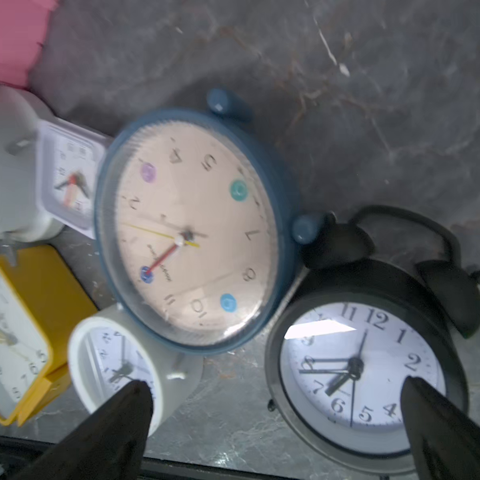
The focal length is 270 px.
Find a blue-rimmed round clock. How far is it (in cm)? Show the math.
Position in the image: (197, 197)
Opposite edges: (135, 121), (257, 332)
Size in the image = sqrt((257 - 135)**2 + (332 - 121)**2) = 244 px
True size ~ 12.1 cm
Distance = focal length * true size / size in the image = 270 * 12.1 / 244 = 13.4 cm
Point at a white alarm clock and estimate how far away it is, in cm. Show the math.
Position in the image: (117, 354)
Opposite edges: (70, 338), (178, 405)
Size in the image = sqrt((178 - 70)**2 + (405 - 338)**2) = 127 px
True size ~ 8.8 cm
Distance = focal length * true size / size in the image = 270 * 8.8 / 127 = 18.7 cm
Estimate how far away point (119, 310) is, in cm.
17.6
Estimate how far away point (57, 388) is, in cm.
24.1
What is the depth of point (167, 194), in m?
0.15
